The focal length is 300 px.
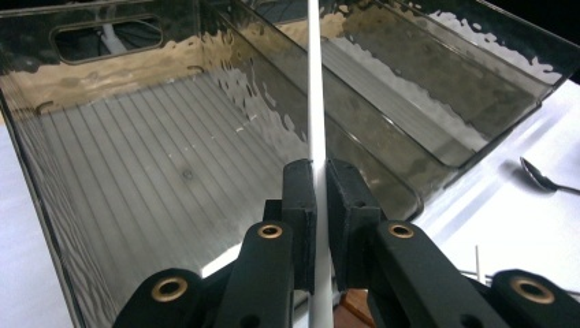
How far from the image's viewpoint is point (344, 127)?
18.2cm

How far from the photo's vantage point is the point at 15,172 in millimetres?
204

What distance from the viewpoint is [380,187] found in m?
0.17

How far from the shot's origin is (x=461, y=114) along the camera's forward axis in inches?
12.12

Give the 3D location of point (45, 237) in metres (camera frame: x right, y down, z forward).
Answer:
(-0.093, 0.028, 0.112)

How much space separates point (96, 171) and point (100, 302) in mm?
108

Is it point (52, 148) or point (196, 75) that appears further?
point (196, 75)

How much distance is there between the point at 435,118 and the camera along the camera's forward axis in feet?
1.08

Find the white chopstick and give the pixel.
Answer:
(315,82)

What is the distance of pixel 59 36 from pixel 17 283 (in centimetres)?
17.6

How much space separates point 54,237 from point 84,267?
1.35 inches

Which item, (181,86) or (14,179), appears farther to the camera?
(181,86)

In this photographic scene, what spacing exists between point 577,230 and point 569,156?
115 mm

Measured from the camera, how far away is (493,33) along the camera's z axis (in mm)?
412

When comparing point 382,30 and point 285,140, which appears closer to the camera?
point 285,140

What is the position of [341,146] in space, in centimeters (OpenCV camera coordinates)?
(3.3, -1.0, 18.7)

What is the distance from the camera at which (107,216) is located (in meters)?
0.20

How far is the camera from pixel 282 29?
1.174ft
